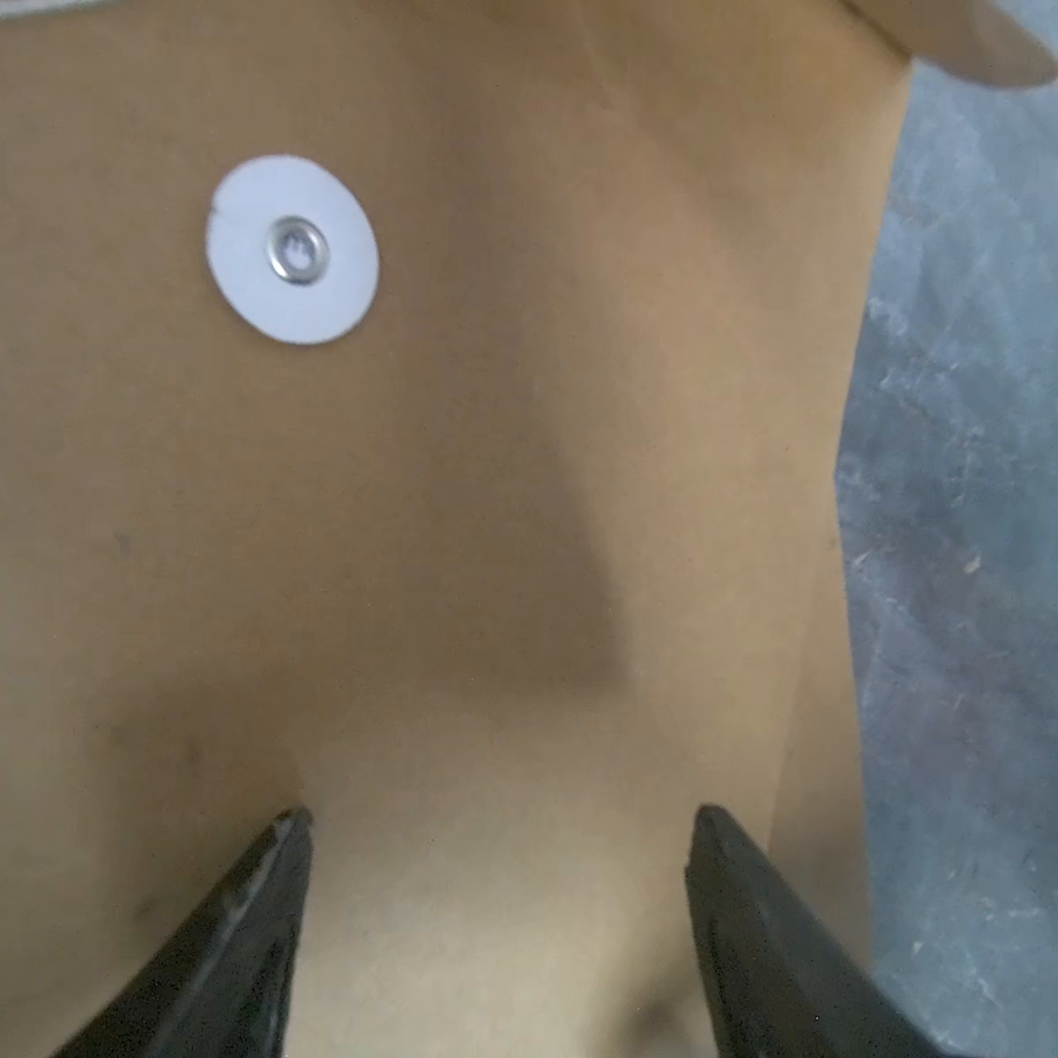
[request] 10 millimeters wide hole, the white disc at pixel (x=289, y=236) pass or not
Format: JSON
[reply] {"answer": false}
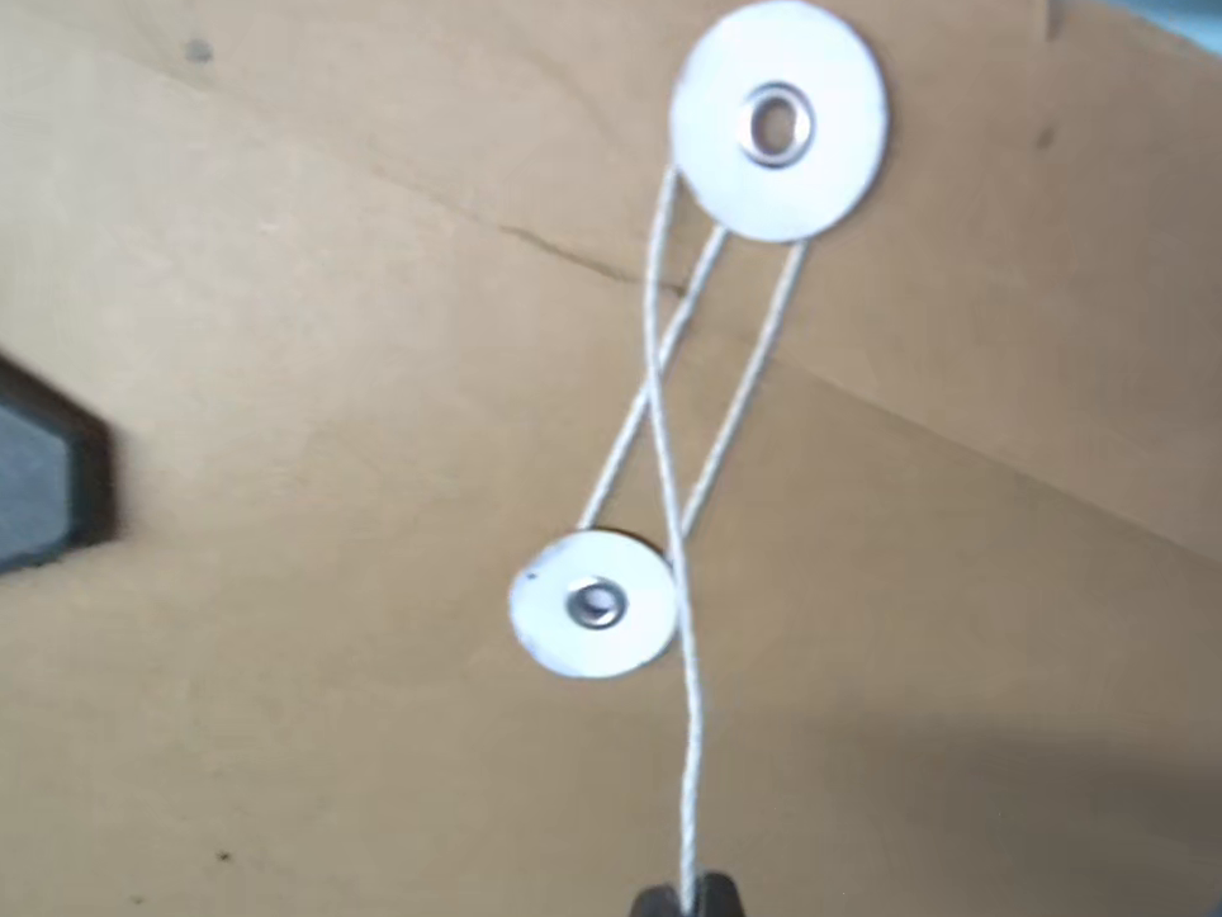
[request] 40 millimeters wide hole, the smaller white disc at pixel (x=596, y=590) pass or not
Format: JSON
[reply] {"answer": true}
